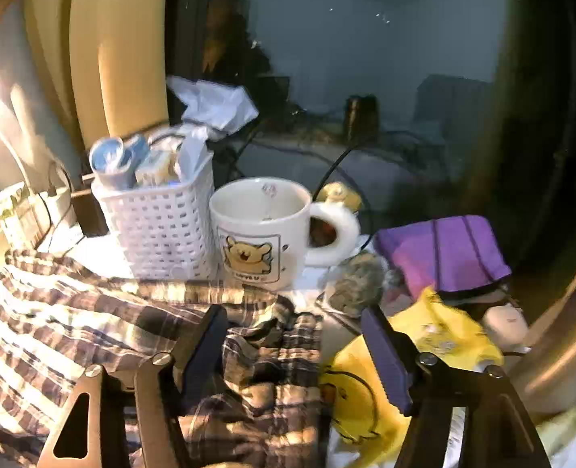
What's the camera depth reading for the point at <491, 262>? -> 23.3 cm.
Tell me whether the point at <408, 118> is closer to the camera than the point at <351, 238>. (yes/no) -> No.
Need depth of the point at <220, 99> from the camera. -> 23.7 cm.
Checking: how far is the point at <144, 217> from my camera right now? -> 17.8 cm.
does the point at <285, 203> exceed 50 cm in distance from the camera
(yes/no) -> No.
Give me the depth of the point at <186, 122>. -> 23.6 cm.
